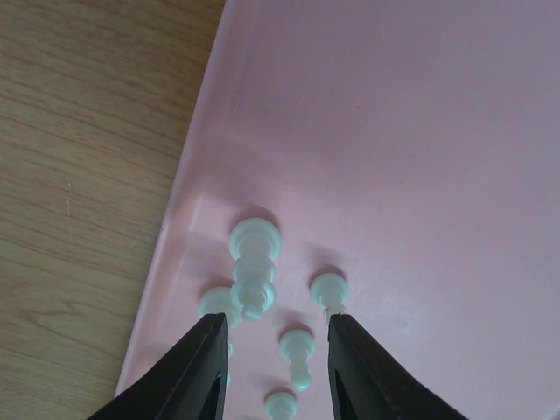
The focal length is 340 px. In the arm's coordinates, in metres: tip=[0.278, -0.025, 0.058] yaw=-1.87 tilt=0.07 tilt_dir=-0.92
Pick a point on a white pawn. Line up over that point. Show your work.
White pawn: at (296, 343)
Where the gripper would land: (275, 273)
Error right in the picture ≈ 0.010 m
Error up in the picture ≈ -0.042 m
Picture right, in the arm's axes = (cos(yaw), sin(yaw)) = (cos(-1.87), sin(-1.87)) = (-0.295, -0.956)
Picture up, in the arm's axes = (-sin(yaw), cos(yaw)) = (0.956, -0.295)
Move = error right · picture right + error up · picture up = 0.010 · (-0.295, -0.956) + (-0.042) · (0.956, -0.295) = (-0.043, 0.003) m
New position = tip + move = (0.278, -0.025) + (-0.043, 0.003) = (0.235, -0.022) m
Distance to move = √((-0.043)² + 0.003²) = 0.043 m
Already lined up (within 0.02 m)? 0.043 ≥ 0.02, so no
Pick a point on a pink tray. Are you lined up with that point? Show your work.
Pink tray: at (386, 127)
Where the gripper would land: (275, 273)
Error right in the picture ≈ 0.039 m
Error up in the picture ≈ 0.051 m
Picture right, in the arm's axes = (cos(yaw), sin(yaw)) = (cos(-1.87), sin(-1.87)) = (-0.295, -0.956)
Picture up, in the arm's axes = (-sin(yaw), cos(yaw)) = (0.956, -0.295)
Move = error right · picture right + error up · picture up = 0.039 · (-0.295, -0.956) + 0.051 · (0.956, -0.295) = (0.037, -0.052) m
New position = tip + move = (0.278, -0.025) + (0.037, -0.052) = (0.315, -0.077) m
Distance to move = √(0.037² + (-0.052)²) = 0.064 m
Lined up (within 0.02 m)? 0.064 ≥ 0.02, so no
